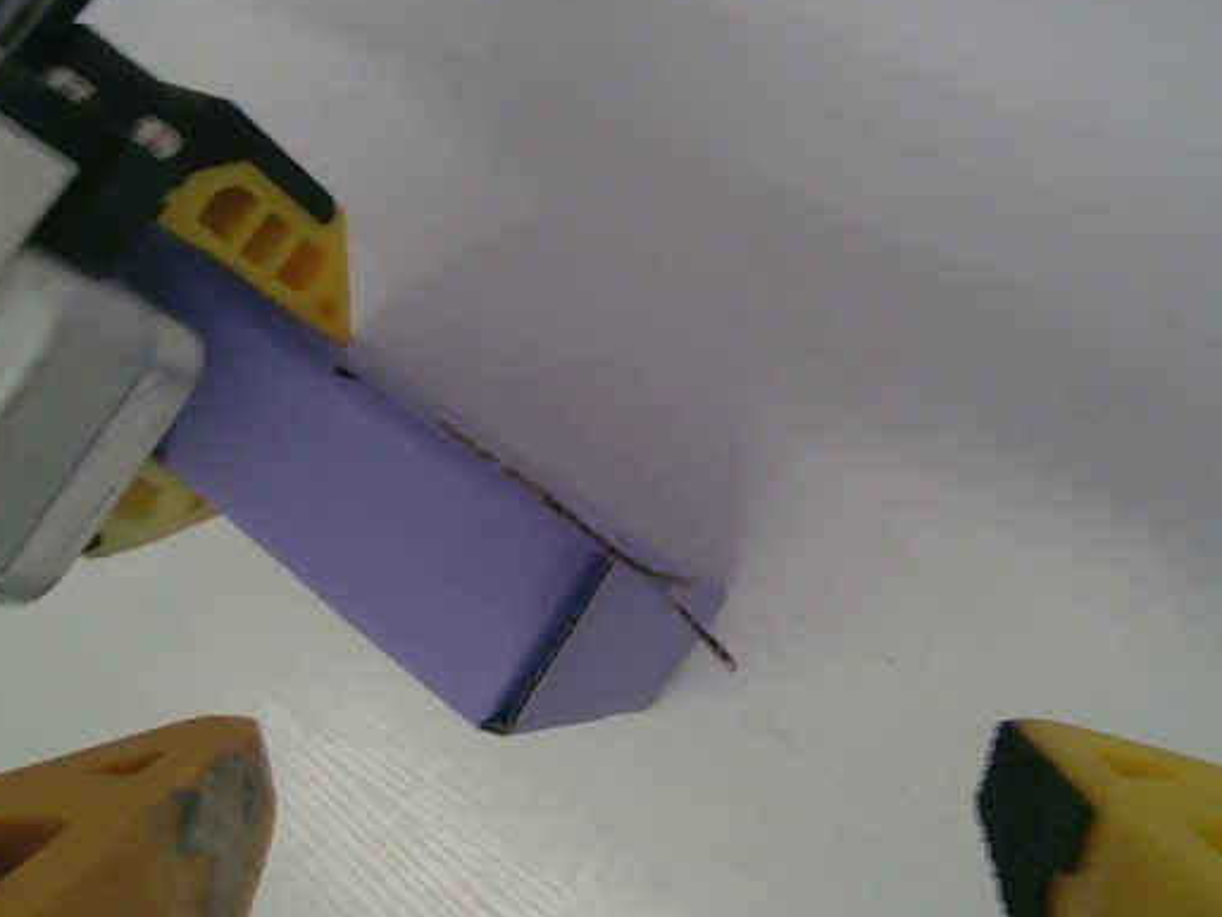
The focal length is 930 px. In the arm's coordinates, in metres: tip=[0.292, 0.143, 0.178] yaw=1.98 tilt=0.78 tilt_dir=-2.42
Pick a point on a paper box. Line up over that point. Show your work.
Paper box: at (401, 518)
Where the gripper would land: (807, 721)
Error right in the picture: about -0.052 m
Error up in the picture: about 0.037 m
Picture right, in the arm's axes = (cos(yaw), sin(yaw)) = (cos(1.98), sin(1.98)) = (-0.398, 0.917)
Picture up, in the arm's axes = (-sin(yaw), cos(yaw)) = (-0.917, -0.398)
Move = error right * picture right + error up * picture up = -0.052 * (-0.398, 0.917) + 0.037 * (-0.917, -0.398) = (-0.013, -0.062) m
Target = tip + move = (0.292, 0.143) + (-0.013, -0.062) = (0.279, 0.081) m
Length of the move = sqrt((-0.013)^2 + (-0.062)^2) = 0.063 m
Lined up before the move (within 0.02 m)? 0.063 >= 0.02, so no
